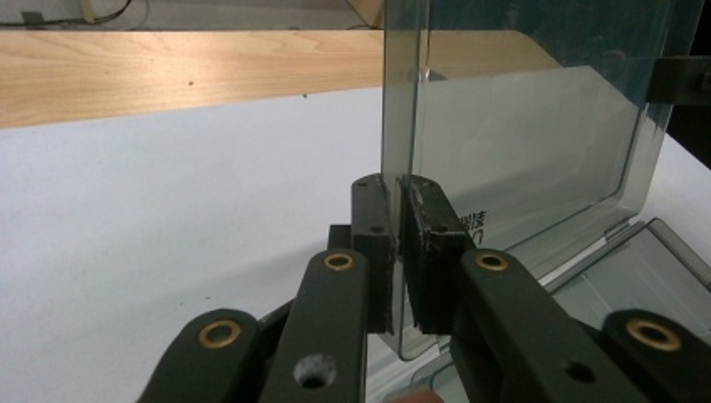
### Is the spot at pixel column 104, row 111 less than 40 centimetres away from where the picture was taken?
A. Yes
B. No
A.

### What is the range offset of the lid at column 539, row 126 behind the spot at pixel column 446, row 94?
A. 2.3 centimetres
B. 9.5 centimetres
C. 4.7 centimetres
D. 19.4 centimetres
C.

### How far off is the spot at pixel column 465, row 205 from whoever took this picture?
A. 16.2 centimetres
B. 4.6 centimetres
C. 10.7 centimetres
D. 7.0 centimetres
A.

